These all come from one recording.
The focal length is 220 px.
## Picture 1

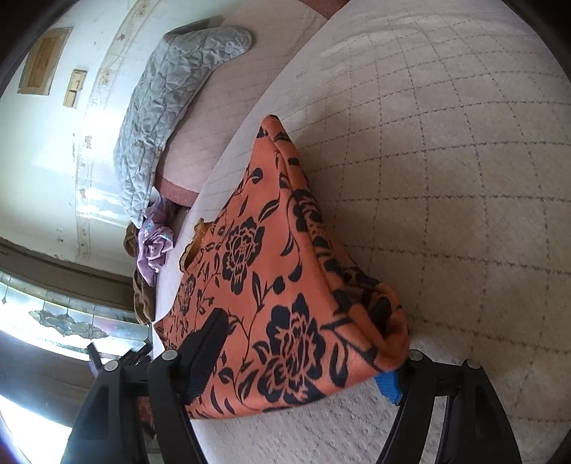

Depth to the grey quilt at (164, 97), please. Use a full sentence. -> Seen from the camera, the grey quilt at (164, 97) lies at a depth of 13.5 inches.
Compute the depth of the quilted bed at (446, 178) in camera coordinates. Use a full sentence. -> The distance from the camera to the quilted bed at (446, 178) is 3.8 inches.
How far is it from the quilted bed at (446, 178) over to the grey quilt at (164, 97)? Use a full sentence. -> From the quilted bed at (446, 178) to the grey quilt at (164, 97) it is 21.0 inches.
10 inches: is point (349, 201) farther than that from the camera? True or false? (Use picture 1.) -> false
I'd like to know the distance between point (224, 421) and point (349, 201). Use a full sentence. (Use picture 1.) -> Taking depth into account, point (224, 421) and point (349, 201) are 11.4 inches apart.
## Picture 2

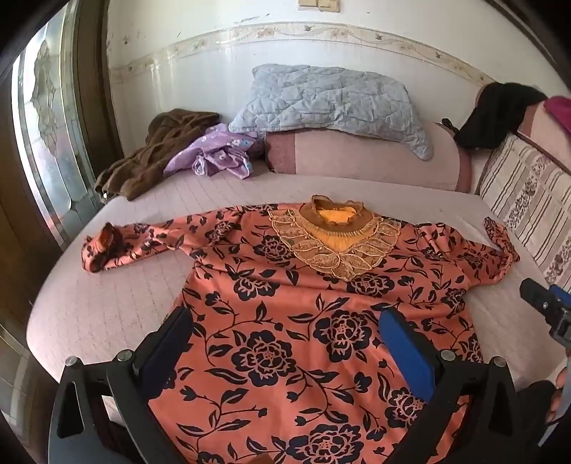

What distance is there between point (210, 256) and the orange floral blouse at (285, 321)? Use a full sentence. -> Between point (210, 256) and the orange floral blouse at (285, 321), the distance is 6.1 inches.
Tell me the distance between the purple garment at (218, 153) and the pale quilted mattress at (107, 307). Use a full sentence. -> The purple garment at (218, 153) and the pale quilted mattress at (107, 307) sit about 18.9 inches from each other.
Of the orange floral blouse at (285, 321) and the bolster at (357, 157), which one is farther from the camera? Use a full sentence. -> Looking at the bolster at (357, 157) and the orange floral blouse at (285, 321), the one further back is the bolster.
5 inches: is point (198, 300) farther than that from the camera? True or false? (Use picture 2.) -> true
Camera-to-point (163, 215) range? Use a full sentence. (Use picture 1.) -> Measured from the camera, point (163, 215) is 25.5 inches away.
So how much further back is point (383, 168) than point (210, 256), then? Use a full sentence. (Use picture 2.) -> Depth-wise, point (383, 168) exceeds point (210, 256) by 11.5 inches.
